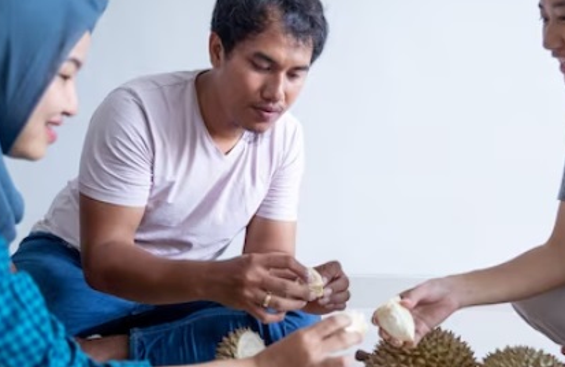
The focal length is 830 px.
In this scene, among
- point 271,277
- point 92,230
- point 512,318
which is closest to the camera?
point 271,277

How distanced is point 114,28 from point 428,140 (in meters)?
1.38

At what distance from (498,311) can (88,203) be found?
193 centimetres

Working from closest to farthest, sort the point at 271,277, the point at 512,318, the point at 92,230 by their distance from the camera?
the point at 271,277 < the point at 92,230 < the point at 512,318

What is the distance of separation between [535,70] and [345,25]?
2.67ft

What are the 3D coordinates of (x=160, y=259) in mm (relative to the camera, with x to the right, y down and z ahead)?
(-247, 155, 1717)

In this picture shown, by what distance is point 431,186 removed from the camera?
3.49 meters

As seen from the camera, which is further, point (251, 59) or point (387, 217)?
point (387, 217)

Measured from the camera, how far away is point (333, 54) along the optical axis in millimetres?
3455

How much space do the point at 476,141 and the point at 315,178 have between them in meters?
0.70

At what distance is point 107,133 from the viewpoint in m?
1.82

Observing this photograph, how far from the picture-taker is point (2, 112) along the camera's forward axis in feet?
3.75

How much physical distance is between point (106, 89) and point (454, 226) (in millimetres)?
1570

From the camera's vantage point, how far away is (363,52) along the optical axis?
3.45 metres

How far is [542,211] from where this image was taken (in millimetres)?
3468

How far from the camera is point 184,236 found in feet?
6.43

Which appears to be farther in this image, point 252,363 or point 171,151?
point 171,151

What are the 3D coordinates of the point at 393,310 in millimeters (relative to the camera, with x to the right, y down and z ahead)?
(205, 234, 1531)

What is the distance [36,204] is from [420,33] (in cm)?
178

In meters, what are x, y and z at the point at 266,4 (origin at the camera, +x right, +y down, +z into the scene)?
(-0.03, -0.37, 1.76)

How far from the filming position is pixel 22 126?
3.79 ft

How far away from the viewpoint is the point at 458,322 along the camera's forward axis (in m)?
2.98

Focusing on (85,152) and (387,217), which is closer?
(85,152)
